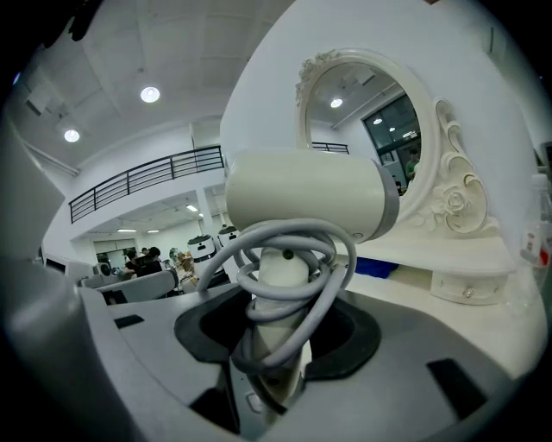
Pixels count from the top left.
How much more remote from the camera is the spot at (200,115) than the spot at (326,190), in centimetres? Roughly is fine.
312
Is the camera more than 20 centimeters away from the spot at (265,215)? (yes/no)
no
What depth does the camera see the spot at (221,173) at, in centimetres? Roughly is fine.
346
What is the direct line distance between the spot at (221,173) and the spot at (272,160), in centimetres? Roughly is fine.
396
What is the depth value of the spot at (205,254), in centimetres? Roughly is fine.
246
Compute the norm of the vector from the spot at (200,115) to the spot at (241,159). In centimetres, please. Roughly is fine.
523
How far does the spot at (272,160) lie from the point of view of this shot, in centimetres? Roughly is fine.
9
